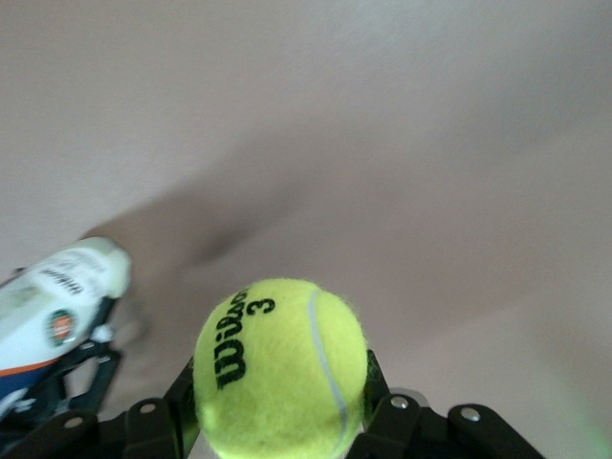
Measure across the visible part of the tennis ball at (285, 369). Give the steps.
Physical size ≈ 5.8 cm
Opposite edges: (193, 369), (366, 369)
Size in the image = 366 − 193 = 173 px
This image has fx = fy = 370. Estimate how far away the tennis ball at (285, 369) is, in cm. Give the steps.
Distance from the camera = focal length × physical size / size in the image = 370 × 5.8 / 173 = 12.4 cm
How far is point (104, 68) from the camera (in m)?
0.32
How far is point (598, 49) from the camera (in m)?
0.30
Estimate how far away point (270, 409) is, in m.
0.11
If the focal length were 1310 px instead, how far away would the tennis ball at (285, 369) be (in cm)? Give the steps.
Distance from the camera = focal length × physical size / size in the image = 1310 × 5.8 / 173 = 43.9 cm
